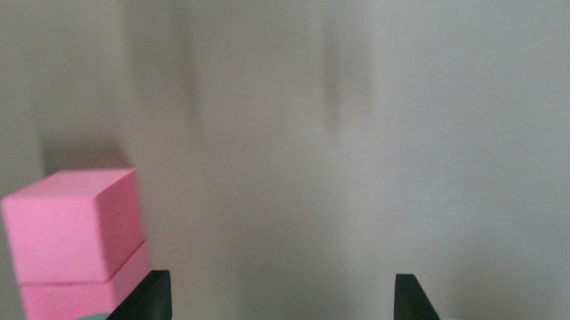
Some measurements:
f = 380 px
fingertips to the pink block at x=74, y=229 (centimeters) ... 15.4
